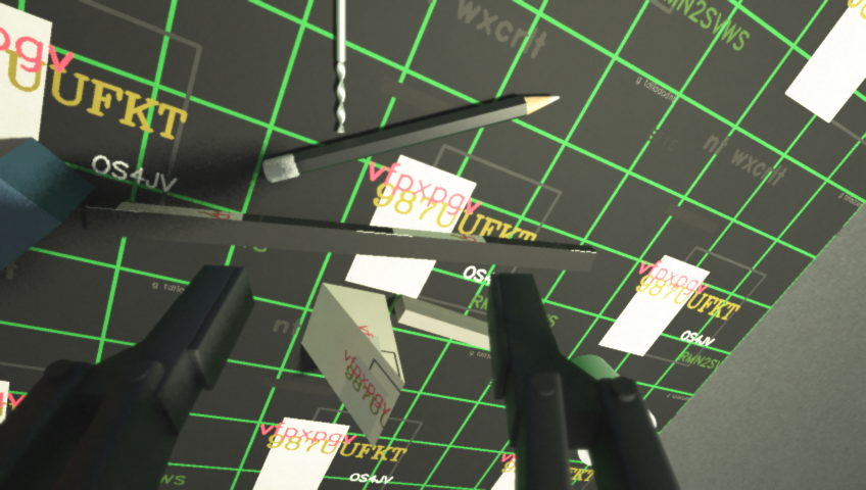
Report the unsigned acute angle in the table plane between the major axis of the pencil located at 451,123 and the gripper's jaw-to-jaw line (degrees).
11 deg
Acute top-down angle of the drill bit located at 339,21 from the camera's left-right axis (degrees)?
84 deg
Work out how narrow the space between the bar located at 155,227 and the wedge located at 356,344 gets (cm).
2 centimeters
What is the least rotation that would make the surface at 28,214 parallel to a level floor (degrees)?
0 deg
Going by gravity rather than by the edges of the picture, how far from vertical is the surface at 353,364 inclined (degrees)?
28 deg
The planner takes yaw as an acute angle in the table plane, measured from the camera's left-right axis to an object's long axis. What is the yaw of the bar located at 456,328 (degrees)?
30 deg
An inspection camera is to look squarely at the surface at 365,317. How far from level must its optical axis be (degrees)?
0 deg
